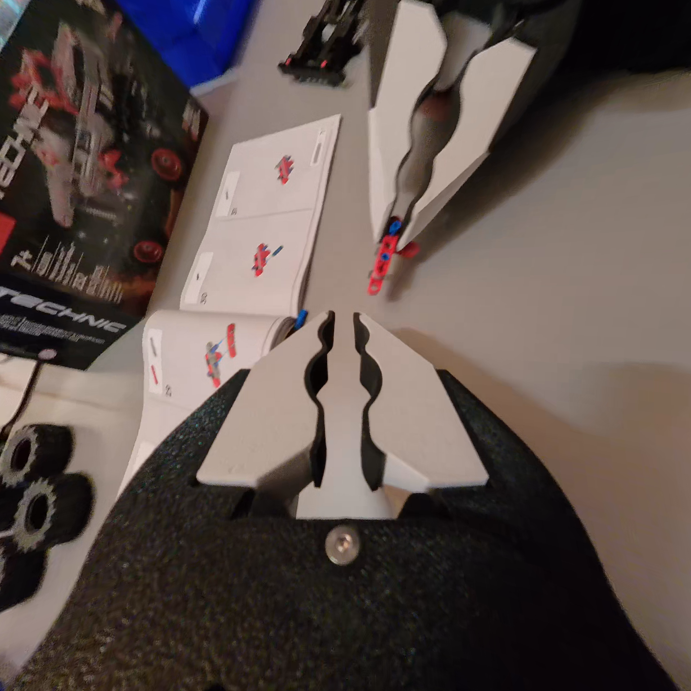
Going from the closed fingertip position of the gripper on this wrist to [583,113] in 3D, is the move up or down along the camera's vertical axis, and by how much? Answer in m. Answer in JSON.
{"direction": "up", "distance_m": 0.131}

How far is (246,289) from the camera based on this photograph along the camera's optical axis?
24.0 centimetres

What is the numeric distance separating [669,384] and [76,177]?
409 millimetres

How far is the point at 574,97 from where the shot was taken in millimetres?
188

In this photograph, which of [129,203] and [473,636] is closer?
[473,636]

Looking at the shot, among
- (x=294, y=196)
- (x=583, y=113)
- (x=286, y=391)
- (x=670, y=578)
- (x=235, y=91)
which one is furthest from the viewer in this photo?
(x=235, y=91)

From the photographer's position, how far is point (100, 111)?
9.70 inches

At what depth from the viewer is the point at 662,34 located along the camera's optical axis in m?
0.165

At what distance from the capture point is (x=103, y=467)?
25.2cm

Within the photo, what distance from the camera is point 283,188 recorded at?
26.3 cm

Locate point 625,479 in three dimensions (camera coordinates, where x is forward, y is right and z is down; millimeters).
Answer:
(130, 126, 60)

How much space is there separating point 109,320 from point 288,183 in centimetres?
21.0

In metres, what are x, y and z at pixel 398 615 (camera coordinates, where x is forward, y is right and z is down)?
(0.042, 0.008, 0.039)

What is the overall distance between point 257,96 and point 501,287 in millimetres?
342

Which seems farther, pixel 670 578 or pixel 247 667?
pixel 670 578

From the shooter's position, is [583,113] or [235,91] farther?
[235,91]

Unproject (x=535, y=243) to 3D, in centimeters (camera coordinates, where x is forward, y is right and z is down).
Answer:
(17.2, 11.3, -6.0)

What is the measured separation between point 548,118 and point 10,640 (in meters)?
0.566

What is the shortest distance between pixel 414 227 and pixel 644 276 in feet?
0.391

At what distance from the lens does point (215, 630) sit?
4.1 cm

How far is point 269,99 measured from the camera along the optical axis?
0.312 m

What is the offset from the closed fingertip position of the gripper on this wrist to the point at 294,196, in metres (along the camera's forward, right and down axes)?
(0.102, -0.045, -0.117)

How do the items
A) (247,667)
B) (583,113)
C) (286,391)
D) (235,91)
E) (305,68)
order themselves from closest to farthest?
1. (247,667)
2. (286,391)
3. (583,113)
4. (305,68)
5. (235,91)

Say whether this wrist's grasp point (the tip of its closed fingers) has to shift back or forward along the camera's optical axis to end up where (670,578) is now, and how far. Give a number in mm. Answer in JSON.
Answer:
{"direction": "back", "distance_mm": 35}

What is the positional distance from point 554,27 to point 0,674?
1.821ft

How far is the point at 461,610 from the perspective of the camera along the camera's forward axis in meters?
0.043

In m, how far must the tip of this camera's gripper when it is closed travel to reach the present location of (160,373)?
0.174
